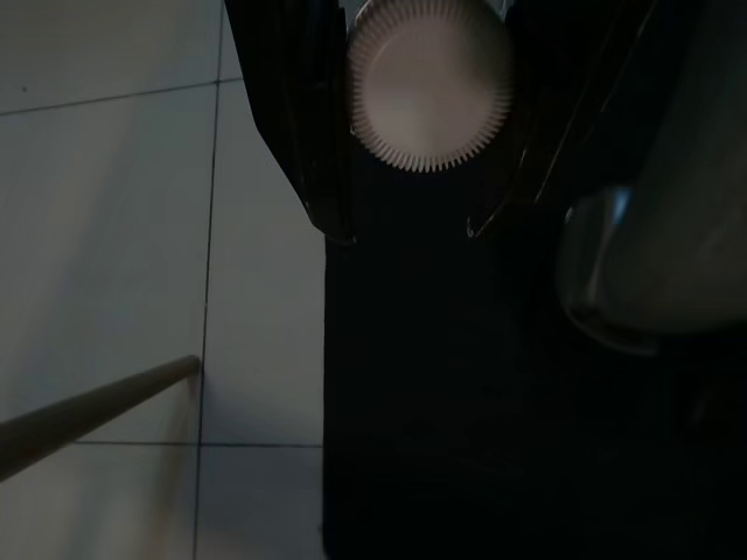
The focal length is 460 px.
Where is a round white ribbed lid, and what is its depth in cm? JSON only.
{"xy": [428, 61], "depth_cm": 7.4}
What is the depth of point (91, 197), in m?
0.79
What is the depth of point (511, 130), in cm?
8.1
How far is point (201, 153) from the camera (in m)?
0.75
